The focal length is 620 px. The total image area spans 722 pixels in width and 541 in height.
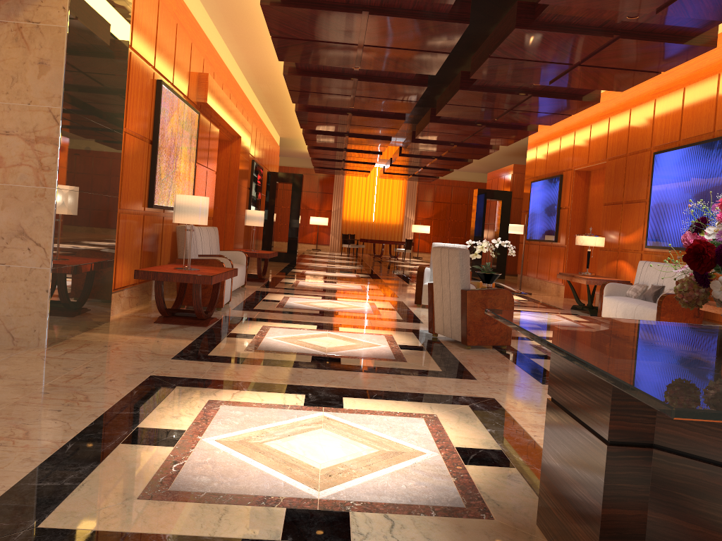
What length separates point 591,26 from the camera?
6.53 m

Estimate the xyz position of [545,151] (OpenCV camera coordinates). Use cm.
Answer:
(430, -219, 1458)

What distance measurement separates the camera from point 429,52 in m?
7.59

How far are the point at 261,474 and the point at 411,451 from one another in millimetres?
789

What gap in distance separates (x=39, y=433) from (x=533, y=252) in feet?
43.5

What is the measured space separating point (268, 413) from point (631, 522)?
2098mm

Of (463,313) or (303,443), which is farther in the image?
(463,313)

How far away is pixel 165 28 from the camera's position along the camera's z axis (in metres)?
7.23

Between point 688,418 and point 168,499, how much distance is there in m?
1.84

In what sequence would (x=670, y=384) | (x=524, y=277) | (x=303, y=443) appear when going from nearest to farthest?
(x=670, y=384) < (x=303, y=443) < (x=524, y=277)

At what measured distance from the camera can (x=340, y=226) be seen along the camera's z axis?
94.6 ft

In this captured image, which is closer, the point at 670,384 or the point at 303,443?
the point at 670,384

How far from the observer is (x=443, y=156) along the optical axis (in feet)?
56.4

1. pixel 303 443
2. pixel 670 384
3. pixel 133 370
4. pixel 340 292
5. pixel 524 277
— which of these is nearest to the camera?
pixel 670 384

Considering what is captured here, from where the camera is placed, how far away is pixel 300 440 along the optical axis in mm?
3085

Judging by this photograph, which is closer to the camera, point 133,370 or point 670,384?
point 670,384

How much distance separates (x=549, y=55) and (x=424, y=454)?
5.70 m

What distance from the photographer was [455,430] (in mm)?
3451

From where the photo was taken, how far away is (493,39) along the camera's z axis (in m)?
7.44

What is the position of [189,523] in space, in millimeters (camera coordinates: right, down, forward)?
(-595, 963, 2167)

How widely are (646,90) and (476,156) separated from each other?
6.83 metres

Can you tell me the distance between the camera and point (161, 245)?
25.6 feet

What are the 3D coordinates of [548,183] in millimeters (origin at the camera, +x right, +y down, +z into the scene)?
(4216, -1393, 14017)
